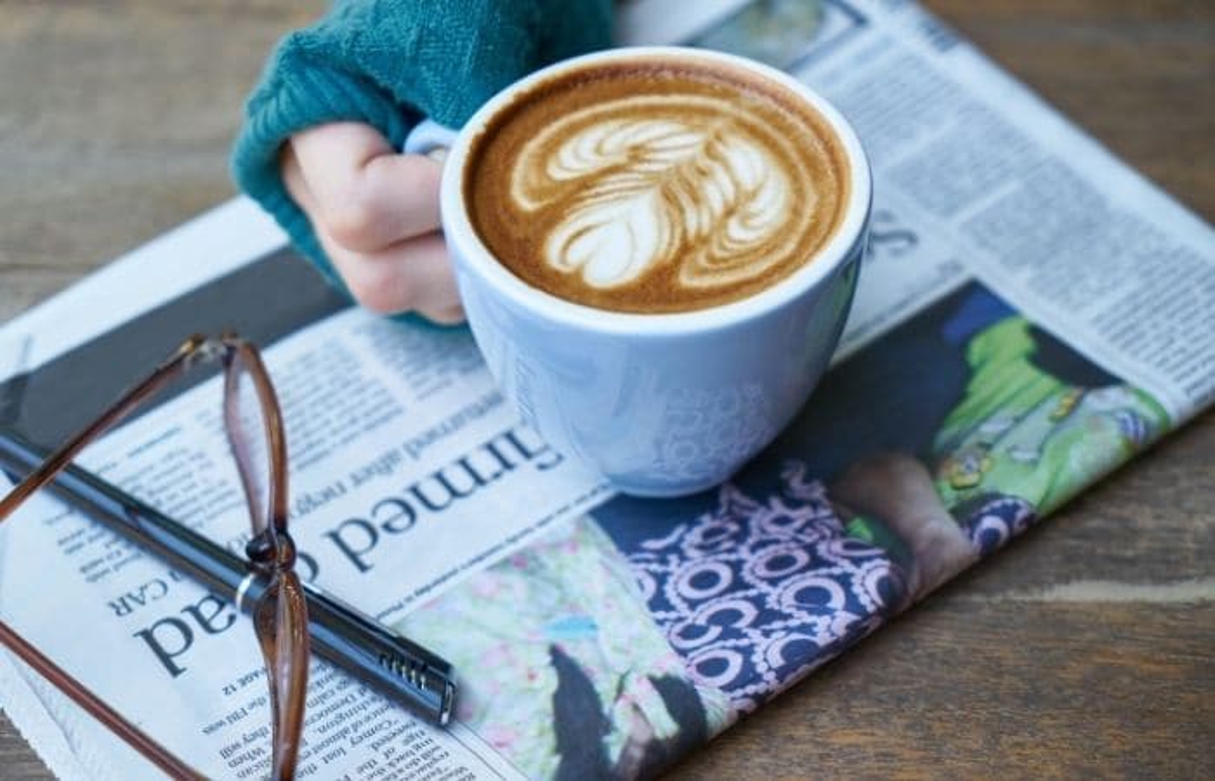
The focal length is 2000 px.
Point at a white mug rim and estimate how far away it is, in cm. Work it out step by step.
Position in the image: (655, 321)
Endpoints: (443, 217), (870, 203)
Apparent span = sqrt((870 - 443)^2 + (217 - 203)^2) = 427 px
Real span: about 10.0 cm
Distance from the camera = focal length * real span / apparent span = 2000 * 10.0 / 427 = 46.8 cm
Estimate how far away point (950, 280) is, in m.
0.59
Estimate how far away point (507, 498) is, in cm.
54.4
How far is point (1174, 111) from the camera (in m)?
0.64
